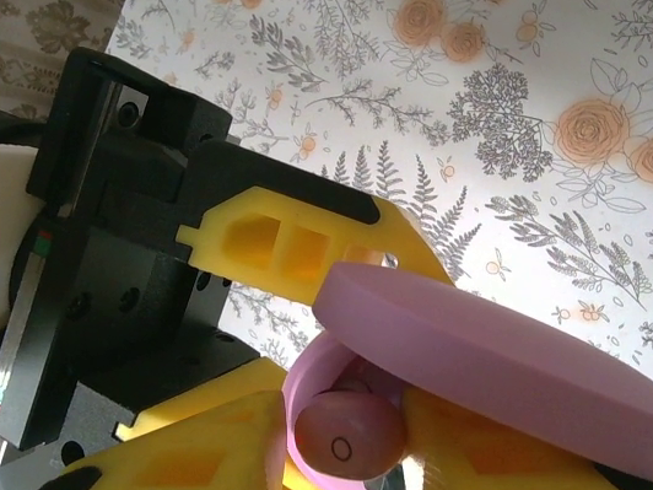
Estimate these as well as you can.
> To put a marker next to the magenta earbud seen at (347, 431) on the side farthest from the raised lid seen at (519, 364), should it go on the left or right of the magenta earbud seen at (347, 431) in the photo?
left
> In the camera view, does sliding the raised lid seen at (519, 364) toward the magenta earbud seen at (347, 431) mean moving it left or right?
left
